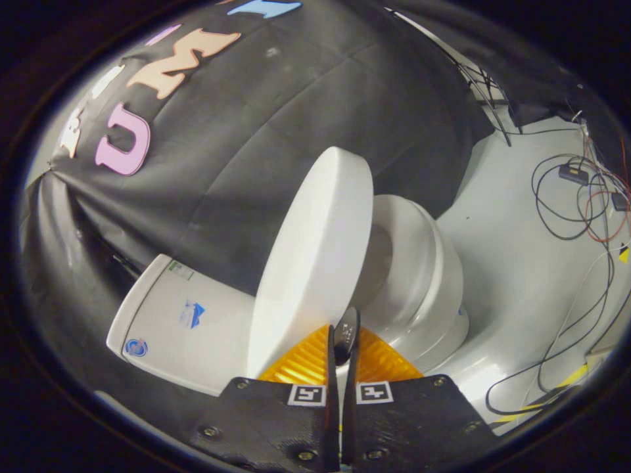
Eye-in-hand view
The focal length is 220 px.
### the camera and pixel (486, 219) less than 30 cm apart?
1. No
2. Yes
1

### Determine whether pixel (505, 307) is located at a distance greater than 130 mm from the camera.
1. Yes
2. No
1

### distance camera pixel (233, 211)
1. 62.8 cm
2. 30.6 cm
1

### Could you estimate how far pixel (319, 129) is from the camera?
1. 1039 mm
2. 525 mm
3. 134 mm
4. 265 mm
2

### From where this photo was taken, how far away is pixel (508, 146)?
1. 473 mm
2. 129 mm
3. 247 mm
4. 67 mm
1

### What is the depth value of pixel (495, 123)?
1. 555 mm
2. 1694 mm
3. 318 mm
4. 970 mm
1

